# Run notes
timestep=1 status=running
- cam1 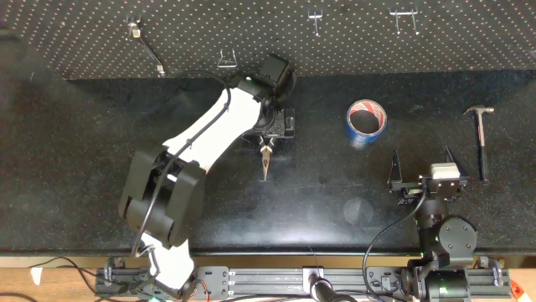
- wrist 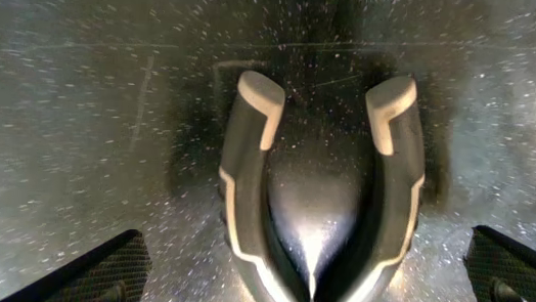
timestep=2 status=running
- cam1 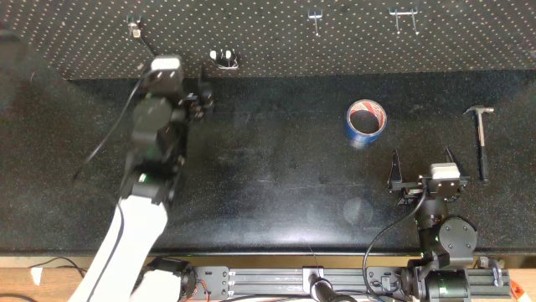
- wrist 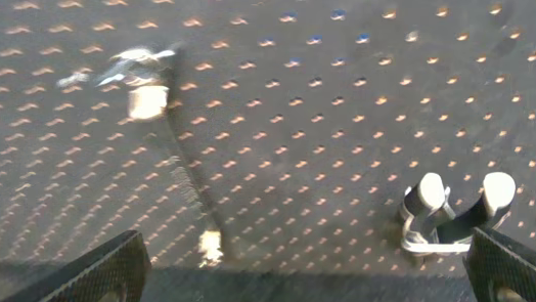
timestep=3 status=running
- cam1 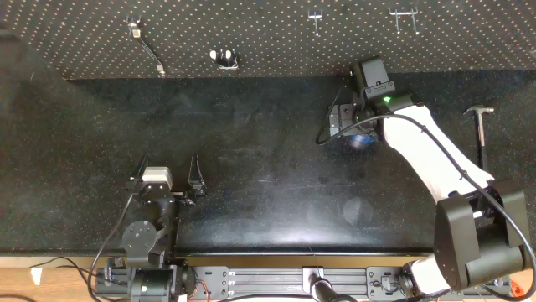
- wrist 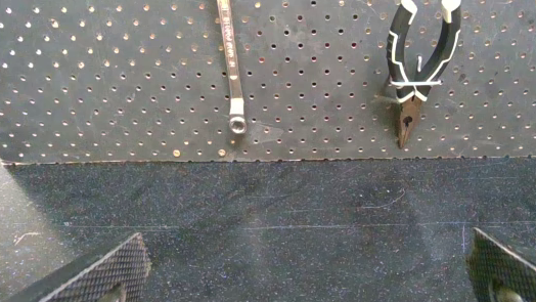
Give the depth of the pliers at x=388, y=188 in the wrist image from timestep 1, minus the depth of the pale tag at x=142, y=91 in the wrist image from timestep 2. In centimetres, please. -8.8
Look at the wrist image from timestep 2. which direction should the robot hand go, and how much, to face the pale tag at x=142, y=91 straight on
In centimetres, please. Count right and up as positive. -9.0, 1.3
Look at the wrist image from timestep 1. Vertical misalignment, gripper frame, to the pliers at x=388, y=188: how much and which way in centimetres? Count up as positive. 2.1
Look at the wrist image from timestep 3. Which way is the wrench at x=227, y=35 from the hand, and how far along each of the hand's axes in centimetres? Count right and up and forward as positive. -8.0, 1.5, 23.3
